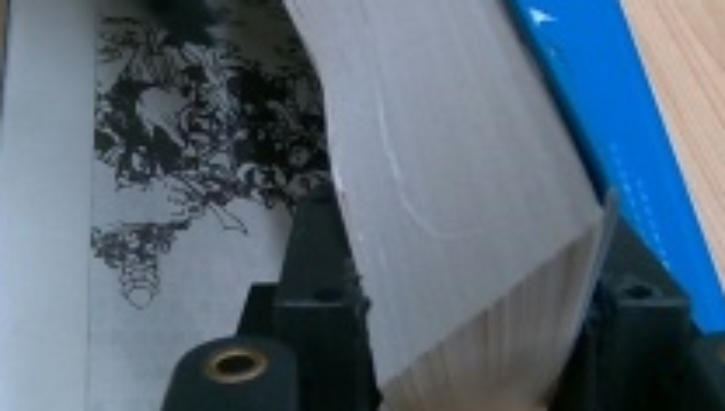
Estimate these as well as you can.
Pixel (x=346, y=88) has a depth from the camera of 10.4 cm.
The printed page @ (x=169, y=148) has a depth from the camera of 17.8 cm.
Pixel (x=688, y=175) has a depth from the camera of 25.3 cm.
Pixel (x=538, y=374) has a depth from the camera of 8.6 cm.
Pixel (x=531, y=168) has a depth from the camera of 8.3 cm.
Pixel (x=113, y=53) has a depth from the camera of 18.5 cm.
